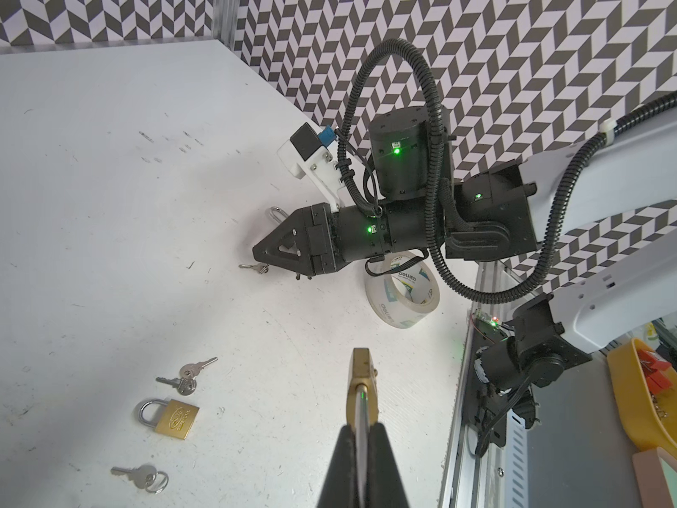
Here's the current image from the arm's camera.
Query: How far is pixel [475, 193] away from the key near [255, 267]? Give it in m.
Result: 0.258
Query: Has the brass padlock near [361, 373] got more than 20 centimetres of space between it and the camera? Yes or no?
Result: no
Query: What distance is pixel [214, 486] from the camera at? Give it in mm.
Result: 224
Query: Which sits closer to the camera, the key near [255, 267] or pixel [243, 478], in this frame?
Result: pixel [243, 478]
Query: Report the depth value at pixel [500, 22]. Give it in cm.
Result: 47.1
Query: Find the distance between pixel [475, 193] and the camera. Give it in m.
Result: 0.246
